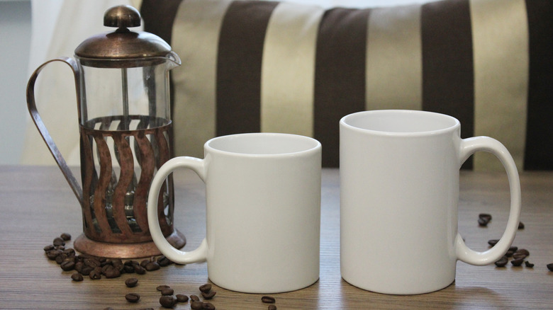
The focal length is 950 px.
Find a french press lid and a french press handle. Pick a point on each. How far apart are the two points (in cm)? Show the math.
French press lid: pixel (123, 43), depth ≈ 75.2 cm
French press handle: pixel (42, 127), depth ≈ 79.3 cm
Gap in the image plane ≈ 9.8 cm
Depth gap = 79.3 − 75.2 = 4.1 cm
Total distance = √(gap in the image plane² + depth gap²) = √(9.8² + 4.1²) = 10.6 cm
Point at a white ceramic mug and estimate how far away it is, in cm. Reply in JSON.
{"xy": [409, 199], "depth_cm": 68.1}
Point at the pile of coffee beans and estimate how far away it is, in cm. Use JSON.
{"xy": [98, 262], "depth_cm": 74.9}
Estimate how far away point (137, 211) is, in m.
0.778
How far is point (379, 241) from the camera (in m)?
0.692
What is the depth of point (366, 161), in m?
0.685
